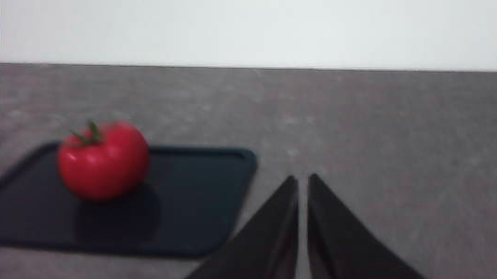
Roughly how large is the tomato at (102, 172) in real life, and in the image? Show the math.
Actual size ≈ 7.1 cm
Opposite edges: (102, 126), (102, 199)
Size in pixels = 199 − 126 = 73 px
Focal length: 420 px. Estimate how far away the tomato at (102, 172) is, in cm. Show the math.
Distance from the camera = focal length × actual size / size in pixels = 420 × 7.1 / 73 = 40.8 cm
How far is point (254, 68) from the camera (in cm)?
75.2
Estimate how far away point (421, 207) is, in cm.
40.8
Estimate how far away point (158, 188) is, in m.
0.435
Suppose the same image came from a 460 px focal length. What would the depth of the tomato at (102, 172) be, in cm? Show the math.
Distance from the camera = focal length × actual size / size in pixels = 460 × 7.1 / 73 = 44.7 cm
